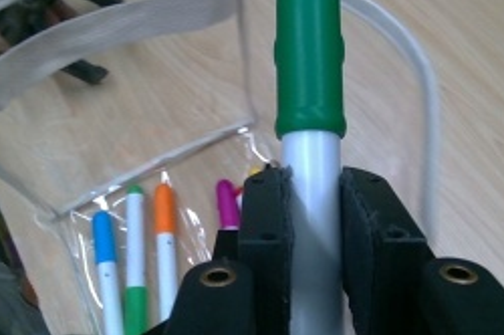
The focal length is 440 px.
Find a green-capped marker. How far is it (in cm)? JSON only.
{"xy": [311, 61], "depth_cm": 12.6}
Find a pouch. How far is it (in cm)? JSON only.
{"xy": [91, 23], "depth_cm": 27.6}
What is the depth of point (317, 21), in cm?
13.2
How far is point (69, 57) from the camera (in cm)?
28.0
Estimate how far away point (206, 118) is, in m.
0.428
